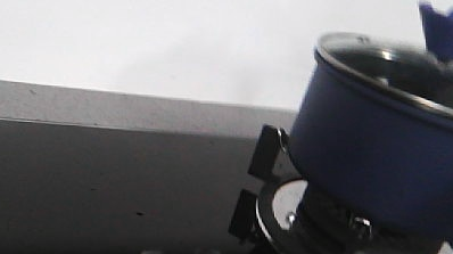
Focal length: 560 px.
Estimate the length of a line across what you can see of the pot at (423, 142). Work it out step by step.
Actual span ≈ 12.1 cm
Edges: (400, 230), (450, 62)
Span in the image = √((450 − 400)² + (230 − 62)²) = 175 px
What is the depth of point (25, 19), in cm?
56.0
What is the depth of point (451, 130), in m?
0.33
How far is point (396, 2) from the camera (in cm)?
68.7
